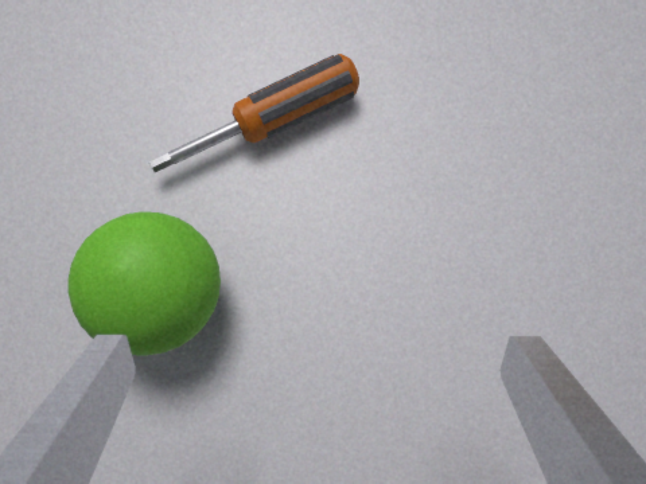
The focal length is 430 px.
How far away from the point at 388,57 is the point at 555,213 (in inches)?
4.45

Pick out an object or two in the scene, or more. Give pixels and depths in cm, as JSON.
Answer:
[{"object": "ball", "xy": [144, 281], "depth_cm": 14.5}, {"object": "screwdriver", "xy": [279, 106], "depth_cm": 19.7}]

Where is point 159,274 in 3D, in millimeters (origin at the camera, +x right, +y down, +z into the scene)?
(-56, 11, 147)

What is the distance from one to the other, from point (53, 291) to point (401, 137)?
18.2cm

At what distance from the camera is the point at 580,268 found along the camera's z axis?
0.203 m

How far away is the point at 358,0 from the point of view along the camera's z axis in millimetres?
235

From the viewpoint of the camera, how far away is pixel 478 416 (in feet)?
0.618

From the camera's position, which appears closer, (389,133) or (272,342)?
(272,342)

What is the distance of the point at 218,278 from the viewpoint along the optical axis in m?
0.172

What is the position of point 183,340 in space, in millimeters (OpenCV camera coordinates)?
(-53, 38, 163)

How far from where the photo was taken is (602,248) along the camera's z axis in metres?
0.205

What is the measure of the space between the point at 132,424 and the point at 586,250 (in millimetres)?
218

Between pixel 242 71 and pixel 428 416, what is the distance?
0.619 ft

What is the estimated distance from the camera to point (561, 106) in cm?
22.1

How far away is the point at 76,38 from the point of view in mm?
229

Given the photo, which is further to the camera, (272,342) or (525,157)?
(525,157)

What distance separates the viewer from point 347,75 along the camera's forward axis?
201 millimetres
